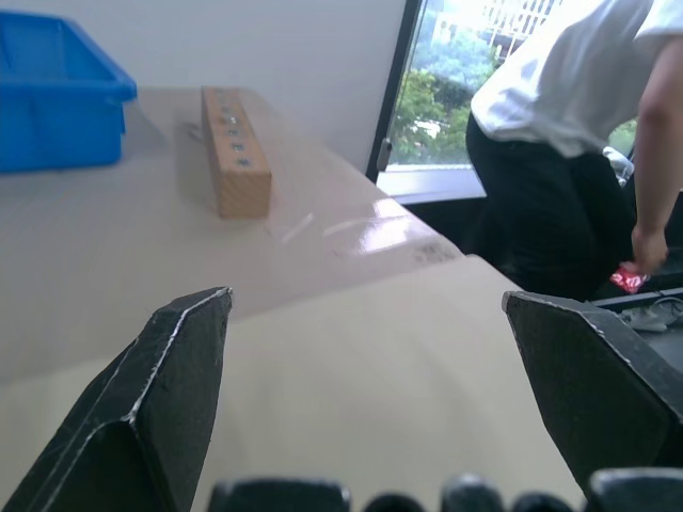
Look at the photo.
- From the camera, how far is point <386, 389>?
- 18.3 cm.
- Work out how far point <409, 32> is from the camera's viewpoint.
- 96.7 cm.
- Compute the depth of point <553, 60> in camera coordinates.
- 79.5 cm.
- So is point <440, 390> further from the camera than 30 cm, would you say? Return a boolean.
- False
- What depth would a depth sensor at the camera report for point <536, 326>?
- 8.9 cm.
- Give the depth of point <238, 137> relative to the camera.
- 32.7 cm.
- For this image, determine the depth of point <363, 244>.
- 29.5 cm.
